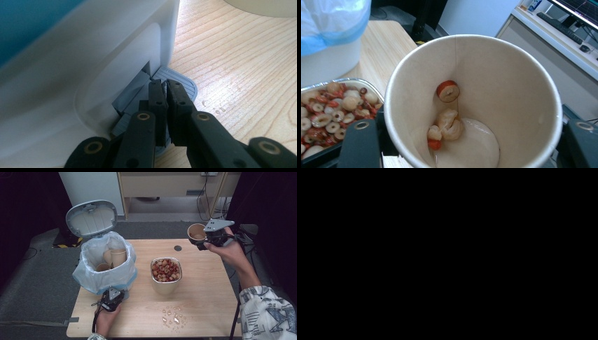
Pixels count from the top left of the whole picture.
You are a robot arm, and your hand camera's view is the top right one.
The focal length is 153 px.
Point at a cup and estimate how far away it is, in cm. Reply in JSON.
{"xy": [511, 87], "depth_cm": 10.6}
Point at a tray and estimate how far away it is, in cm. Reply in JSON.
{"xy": [353, 81], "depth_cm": 26.3}
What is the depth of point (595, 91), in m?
1.023
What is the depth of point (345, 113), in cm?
21.9
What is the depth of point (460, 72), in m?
0.134
